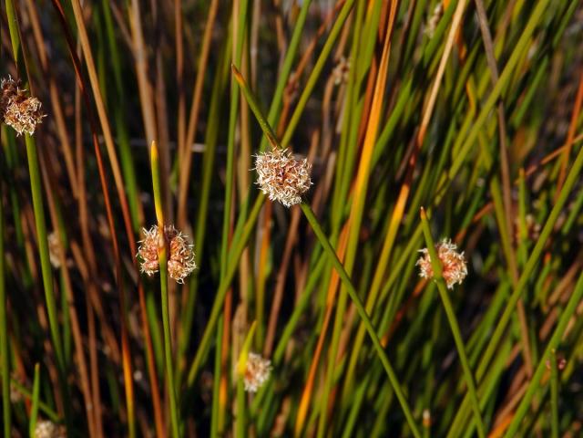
Q1. In the actual world, the green stem at x=225, y=286 is how far from the spot at pixel x=13, y=109 (m)?
A1. 0.076 m

Q2. Which is farther away in this picture, the green stem at x=225, y=286 or the spot at pixel x=294, y=187?
A2. the green stem at x=225, y=286

Q3. When you look at this photo, can you tell me which of the two, the spot at pixel x=258, y=310 or the spot at pixel x=13, y=109, is positioned farther away from the camera that took it?
A3. the spot at pixel x=258, y=310

